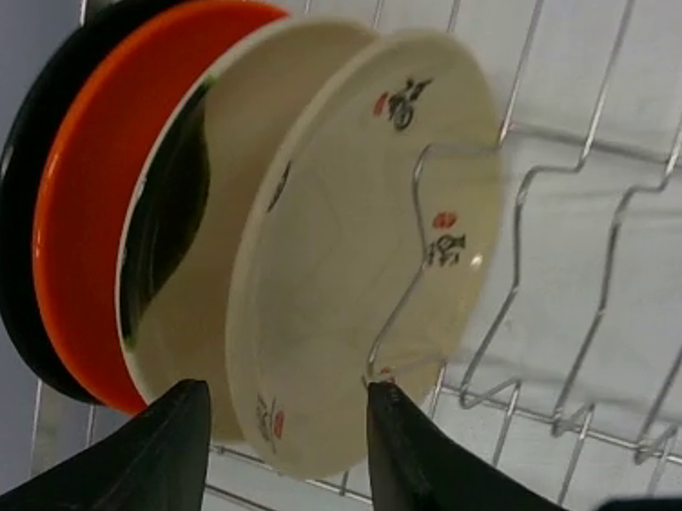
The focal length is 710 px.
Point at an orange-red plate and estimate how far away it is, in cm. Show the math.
Pixel: (120, 109)
Endpoints: (65, 364), (198, 0)
Span in pixels = √((198 − 65)² + (364 − 0)²) = 388 px
Actual span ≈ 11.7 cm
Distance = focal length × actual span / span in pixels = 710 × 11.7 / 388 = 21.4 cm
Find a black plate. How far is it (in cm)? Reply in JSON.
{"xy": [84, 49], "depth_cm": 20.3}
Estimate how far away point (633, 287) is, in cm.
29.0
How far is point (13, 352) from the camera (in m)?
0.334
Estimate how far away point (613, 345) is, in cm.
29.6
